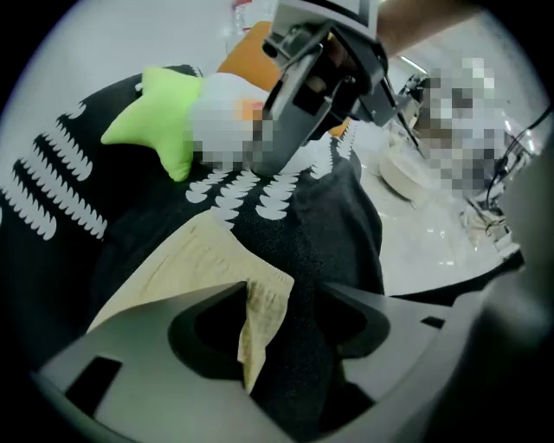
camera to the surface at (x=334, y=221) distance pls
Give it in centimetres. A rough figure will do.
Approx. 19 centimetres.
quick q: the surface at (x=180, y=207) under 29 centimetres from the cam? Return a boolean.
True
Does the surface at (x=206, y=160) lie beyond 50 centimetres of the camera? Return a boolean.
False
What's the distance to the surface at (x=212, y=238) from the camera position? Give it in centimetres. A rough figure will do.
Approx. 13 centimetres.
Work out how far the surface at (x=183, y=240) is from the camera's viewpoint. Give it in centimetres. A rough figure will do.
Approx. 13 centimetres.
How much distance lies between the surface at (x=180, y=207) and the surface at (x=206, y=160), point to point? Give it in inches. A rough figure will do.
Approx. 6 inches.
